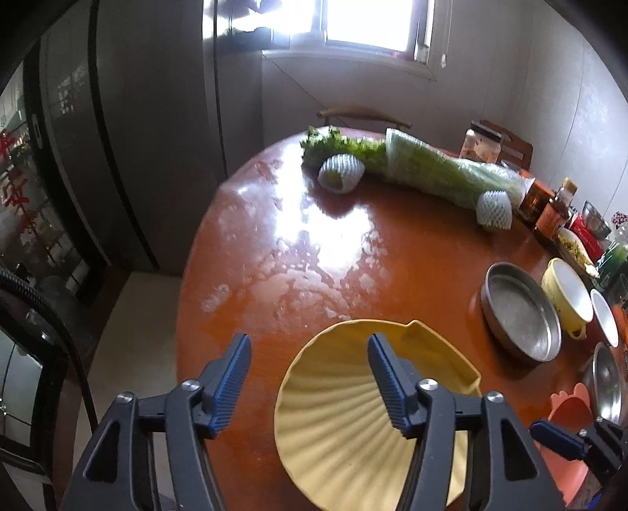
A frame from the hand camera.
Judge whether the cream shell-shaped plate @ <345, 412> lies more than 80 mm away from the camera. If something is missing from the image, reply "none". yep
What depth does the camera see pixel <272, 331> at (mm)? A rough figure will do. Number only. 187
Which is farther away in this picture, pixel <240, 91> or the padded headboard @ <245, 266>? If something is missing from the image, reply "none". none
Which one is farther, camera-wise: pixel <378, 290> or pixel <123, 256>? pixel <123, 256>
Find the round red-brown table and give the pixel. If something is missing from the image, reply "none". <274, 244>
